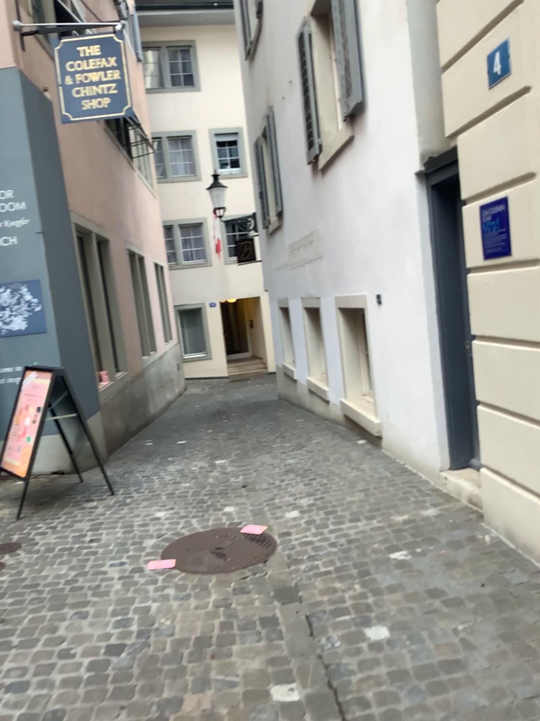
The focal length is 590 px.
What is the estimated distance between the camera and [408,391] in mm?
4523

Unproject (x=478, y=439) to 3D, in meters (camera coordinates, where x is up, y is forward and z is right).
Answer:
(-0.48, 3.29, 1.17)

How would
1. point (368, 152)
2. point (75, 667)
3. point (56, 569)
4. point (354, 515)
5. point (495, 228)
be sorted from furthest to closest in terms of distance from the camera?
point (368, 152) > point (354, 515) > point (56, 569) > point (495, 228) > point (75, 667)

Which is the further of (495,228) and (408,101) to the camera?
(408,101)

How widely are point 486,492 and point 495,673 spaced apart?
127cm

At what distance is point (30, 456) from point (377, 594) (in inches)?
122

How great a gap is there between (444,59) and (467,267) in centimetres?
115

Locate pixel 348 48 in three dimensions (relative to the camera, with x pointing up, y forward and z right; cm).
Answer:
(251, 486, 66)

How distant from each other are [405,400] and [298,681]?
8.70 ft

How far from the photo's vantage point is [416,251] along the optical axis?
406 cm

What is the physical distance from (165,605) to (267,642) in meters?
0.63

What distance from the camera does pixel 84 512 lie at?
14.5ft

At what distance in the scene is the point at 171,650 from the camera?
8.38 feet

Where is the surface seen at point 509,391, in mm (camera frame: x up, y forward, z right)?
(-194, 2951, 1203)

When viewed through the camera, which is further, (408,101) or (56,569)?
(408,101)

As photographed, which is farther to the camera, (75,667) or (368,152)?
(368,152)

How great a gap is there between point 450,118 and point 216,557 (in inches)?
110

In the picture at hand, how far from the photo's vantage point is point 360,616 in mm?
2686

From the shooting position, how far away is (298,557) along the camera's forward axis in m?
3.39

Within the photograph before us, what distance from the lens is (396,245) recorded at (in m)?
4.30

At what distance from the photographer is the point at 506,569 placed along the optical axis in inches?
114

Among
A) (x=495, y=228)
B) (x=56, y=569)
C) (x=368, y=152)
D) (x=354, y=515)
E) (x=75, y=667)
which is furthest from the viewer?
(x=368, y=152)

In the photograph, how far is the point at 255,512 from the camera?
419cm
